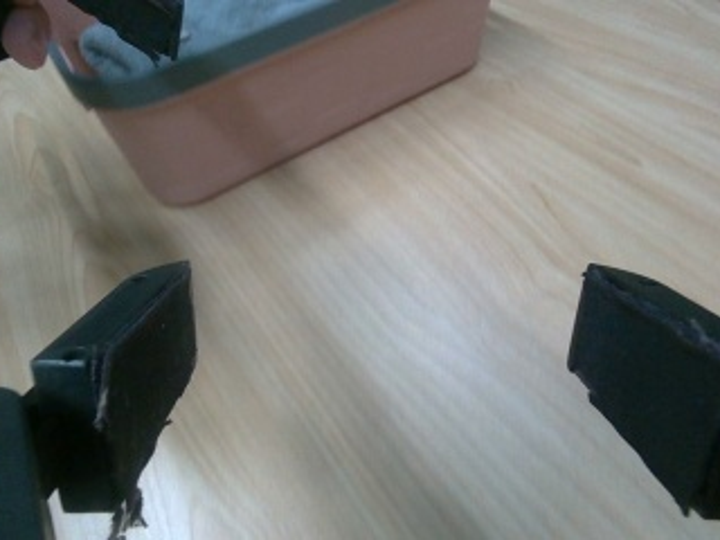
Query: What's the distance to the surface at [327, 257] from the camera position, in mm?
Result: About 255mm.
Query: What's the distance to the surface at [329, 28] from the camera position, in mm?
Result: About 248mm.
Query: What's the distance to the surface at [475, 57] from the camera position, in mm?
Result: About 334mm.
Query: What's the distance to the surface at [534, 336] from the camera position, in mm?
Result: About 222mm.
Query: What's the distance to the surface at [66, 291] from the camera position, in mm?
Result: About 250mm.
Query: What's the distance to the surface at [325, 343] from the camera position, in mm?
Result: About 226mm.
